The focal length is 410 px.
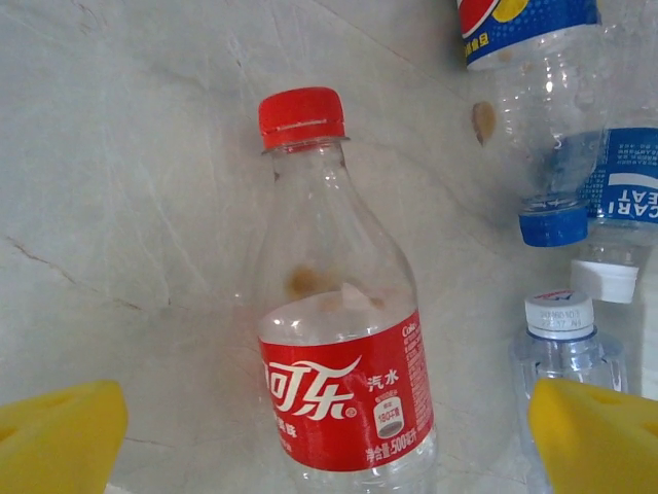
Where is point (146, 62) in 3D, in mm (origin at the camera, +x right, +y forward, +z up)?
(-65, 148, 69)

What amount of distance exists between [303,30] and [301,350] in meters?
0.134

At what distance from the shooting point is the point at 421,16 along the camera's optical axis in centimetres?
19.8

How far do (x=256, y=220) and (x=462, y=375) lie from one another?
14.4cm

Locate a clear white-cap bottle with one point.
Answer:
(560, 334)

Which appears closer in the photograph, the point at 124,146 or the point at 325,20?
the point at 124,146

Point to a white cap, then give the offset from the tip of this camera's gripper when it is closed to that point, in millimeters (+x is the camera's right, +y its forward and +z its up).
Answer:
(605,282), offset (149, 119, 17)

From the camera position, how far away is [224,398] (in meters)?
0.169

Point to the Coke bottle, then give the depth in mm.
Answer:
[344,391], 130 mm

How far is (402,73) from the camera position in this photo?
0.643 feet

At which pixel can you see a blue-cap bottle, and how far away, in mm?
[535, 113], 190 mm

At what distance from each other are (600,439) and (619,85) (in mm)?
200

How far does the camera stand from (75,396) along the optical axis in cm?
7.9

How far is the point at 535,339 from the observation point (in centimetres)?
21.6

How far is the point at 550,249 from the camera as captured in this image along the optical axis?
24.9cm

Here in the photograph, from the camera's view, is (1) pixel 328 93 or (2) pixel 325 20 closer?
(1) pixel 328 93

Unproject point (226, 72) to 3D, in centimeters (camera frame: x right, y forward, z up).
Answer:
(-3.9, 16.1, 7.0)

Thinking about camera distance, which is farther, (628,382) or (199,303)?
(628,382)

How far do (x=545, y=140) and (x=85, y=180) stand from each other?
7.71 inches

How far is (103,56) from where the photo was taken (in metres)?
0.142

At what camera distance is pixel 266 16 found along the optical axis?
0.166 metres
